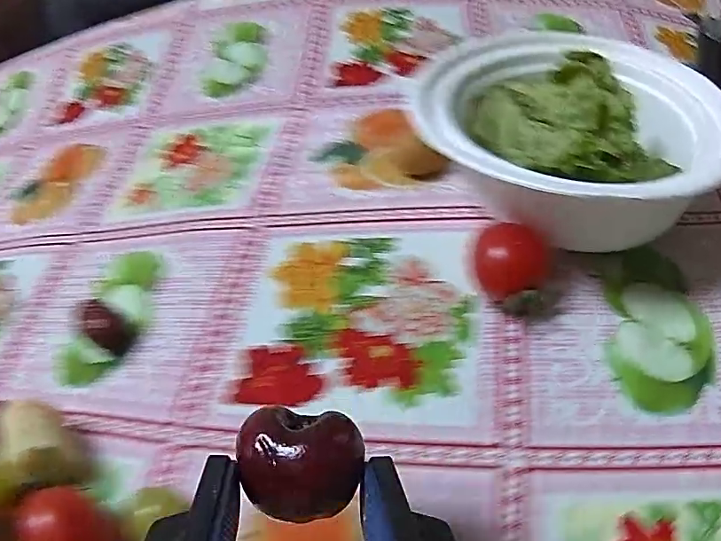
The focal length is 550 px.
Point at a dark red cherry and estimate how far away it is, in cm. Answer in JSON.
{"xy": [300, 465], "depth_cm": 11.5}
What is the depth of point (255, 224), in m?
0.278
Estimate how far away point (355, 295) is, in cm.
23.1
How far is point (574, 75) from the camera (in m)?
0.210
